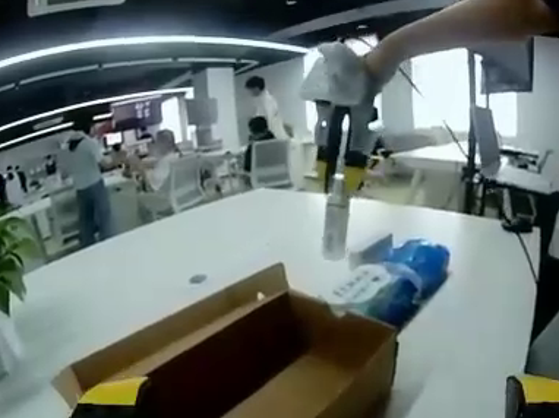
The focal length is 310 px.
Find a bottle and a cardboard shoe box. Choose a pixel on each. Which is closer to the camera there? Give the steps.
Bottle: at (338, 202), depth ~ 42.0 cm
Cardboard shoe box: at (264, 377), depth ~ 35.4 cm
Depths: 35.4 < 42.0
Closer to the camera: cardboard shoe box
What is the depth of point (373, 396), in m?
0.284
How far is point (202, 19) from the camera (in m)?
3.562
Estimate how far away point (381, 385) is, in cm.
29.4
